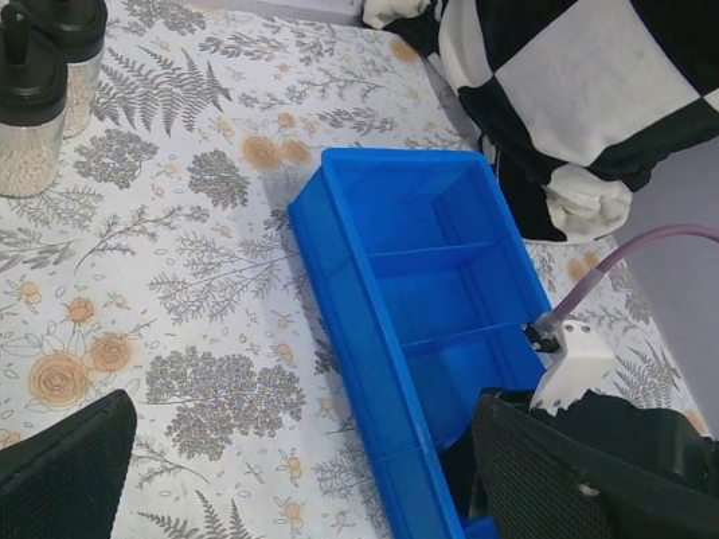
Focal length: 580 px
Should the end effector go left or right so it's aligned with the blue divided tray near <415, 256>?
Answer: right
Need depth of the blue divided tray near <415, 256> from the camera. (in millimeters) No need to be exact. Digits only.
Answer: 532
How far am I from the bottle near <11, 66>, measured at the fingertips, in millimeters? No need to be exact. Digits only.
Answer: 325
